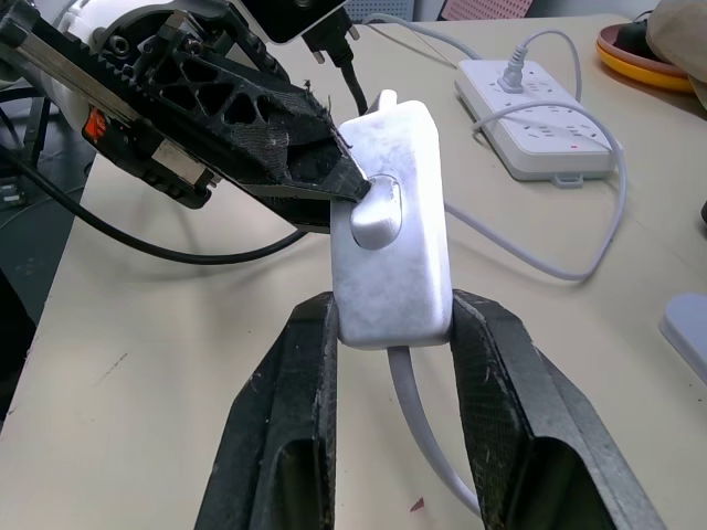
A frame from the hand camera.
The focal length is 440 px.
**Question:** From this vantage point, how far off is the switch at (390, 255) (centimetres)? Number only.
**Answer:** 9.2

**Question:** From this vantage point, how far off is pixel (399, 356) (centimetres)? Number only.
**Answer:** 9.5

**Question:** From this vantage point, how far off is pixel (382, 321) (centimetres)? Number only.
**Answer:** 9.0

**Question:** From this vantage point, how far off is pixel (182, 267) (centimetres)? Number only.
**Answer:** 25.8

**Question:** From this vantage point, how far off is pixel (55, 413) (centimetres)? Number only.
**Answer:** 19.3

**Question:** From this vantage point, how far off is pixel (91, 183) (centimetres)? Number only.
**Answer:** 31.1

